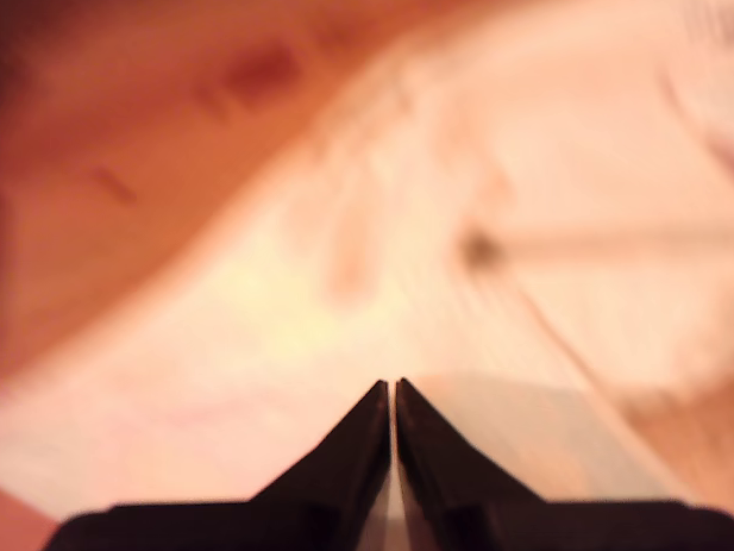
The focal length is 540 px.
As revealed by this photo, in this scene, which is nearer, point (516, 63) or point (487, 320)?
point (487, 320)

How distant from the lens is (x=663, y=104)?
0.217 meters

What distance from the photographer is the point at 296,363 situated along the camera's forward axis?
18.9cm

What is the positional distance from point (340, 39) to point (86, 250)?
0.528ft

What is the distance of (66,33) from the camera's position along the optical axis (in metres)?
0.340

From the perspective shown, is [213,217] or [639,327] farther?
[213,217]

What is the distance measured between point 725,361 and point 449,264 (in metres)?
0.091

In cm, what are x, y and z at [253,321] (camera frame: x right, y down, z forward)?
(-4.2, 1.7, 20.1)

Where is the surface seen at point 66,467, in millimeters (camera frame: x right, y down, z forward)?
(-102, 65, 185)

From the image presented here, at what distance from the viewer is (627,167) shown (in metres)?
0.205

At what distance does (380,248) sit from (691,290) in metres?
0.107

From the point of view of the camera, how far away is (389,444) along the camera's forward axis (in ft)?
0.381

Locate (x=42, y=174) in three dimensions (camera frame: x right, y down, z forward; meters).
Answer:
(-0.160, -0.050, 0.271)

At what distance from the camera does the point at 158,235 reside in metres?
0.234

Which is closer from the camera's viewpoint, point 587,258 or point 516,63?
point 587,258

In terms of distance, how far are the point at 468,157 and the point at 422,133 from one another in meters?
0.025

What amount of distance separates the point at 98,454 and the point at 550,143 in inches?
8.03

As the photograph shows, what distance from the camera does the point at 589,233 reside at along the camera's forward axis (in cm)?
19.3

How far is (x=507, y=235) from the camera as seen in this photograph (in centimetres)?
19.9

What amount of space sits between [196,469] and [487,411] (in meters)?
0.095

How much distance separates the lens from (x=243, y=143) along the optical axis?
25.4 cm
